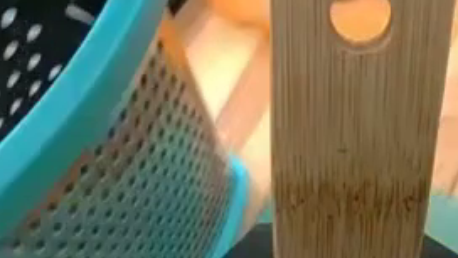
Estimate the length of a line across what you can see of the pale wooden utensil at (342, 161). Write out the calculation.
Physical size ≈ 2.3 cm
Endpoints: (273, 161), (431, 161)
Size in pixels = 431 - 273 = 158 px
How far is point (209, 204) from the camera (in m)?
0.28
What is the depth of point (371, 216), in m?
0.08
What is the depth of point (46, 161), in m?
0.14
